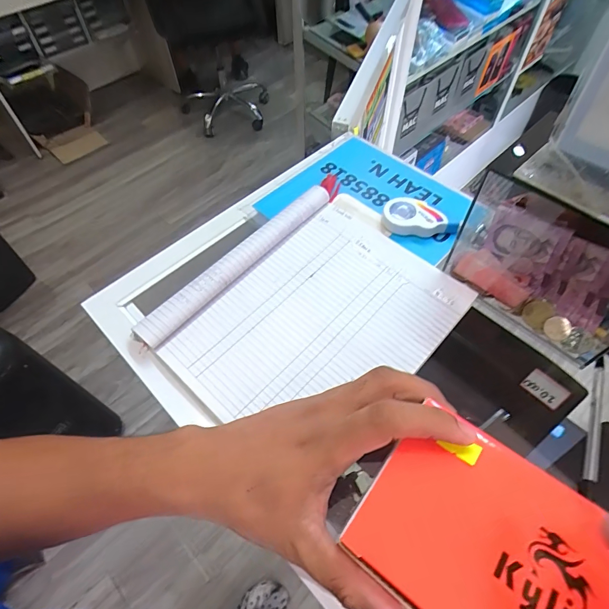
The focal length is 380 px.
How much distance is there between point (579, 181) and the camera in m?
0.27

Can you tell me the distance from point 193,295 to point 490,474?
27.8 centimetres

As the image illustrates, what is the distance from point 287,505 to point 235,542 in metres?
1.18

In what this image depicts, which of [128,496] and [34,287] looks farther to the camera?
[34,287]

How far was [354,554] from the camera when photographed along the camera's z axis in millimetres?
190

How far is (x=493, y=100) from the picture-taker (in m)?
1.67

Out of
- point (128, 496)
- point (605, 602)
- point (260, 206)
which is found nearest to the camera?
point (605, 602)

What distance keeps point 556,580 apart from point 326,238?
32.2cm

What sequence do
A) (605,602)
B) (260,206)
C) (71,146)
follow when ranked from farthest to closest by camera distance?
(71,146)
(260,206)
(605,602)

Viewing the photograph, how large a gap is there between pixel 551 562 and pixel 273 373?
21.7 centimetres

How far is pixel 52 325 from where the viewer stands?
1557mm

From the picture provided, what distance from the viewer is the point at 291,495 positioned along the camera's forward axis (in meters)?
0.21

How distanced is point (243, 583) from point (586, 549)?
1.19 meters

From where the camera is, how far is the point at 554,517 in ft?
0.64

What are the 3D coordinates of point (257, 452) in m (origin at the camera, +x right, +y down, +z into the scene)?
(-0.028, 0.089, 0.230)

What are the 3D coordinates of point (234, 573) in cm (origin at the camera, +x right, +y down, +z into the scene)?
(-20.5, 79.2, 112.9)

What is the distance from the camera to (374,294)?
37.6 cm

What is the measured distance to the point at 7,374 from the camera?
870 mm

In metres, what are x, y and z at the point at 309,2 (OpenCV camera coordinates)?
(0.018, -1.105, 1.404)

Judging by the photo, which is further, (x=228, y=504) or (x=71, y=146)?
(x=71, y=146)

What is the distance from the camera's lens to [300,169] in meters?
0.51

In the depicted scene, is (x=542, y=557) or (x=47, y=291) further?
(x=47, y=291)

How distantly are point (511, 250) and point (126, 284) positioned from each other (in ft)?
1.26
